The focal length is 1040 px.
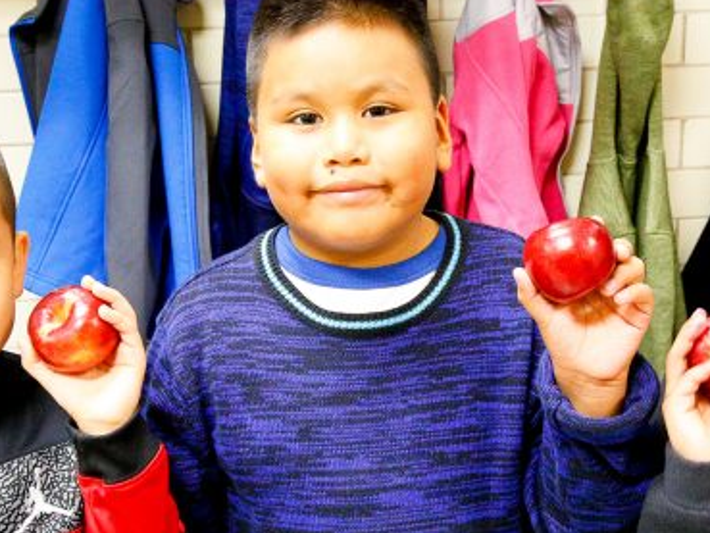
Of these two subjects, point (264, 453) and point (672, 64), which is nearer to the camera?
point (264, 453)

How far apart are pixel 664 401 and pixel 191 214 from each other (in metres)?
1.29

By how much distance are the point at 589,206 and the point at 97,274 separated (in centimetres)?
103

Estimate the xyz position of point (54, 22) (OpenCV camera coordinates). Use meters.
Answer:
(-0.60, -0.48, 2.16)

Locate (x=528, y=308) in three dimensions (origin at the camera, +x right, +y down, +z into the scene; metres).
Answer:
(0.17, 0.04, 1.00)

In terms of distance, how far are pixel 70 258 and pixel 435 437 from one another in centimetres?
119

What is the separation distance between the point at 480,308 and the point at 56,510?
0.52 metres

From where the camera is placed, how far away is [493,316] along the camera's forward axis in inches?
44.7

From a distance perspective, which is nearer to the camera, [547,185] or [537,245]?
[537,245]

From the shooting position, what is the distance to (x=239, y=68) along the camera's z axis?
2136mm

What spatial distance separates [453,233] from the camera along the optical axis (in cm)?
119

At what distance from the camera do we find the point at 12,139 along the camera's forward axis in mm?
2454

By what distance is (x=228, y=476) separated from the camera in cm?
118

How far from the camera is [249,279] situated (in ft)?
3.88

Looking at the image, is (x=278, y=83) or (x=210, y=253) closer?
(x=278, y=83)

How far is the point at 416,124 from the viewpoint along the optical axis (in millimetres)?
1111

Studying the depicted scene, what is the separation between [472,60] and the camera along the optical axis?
2170 millimetres

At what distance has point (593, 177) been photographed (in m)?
2.20

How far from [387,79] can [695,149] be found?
1598mm

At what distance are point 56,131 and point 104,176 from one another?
121 millimetres

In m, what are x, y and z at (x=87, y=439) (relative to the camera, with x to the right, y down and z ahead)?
(-0.26, 0.17, 1.02)
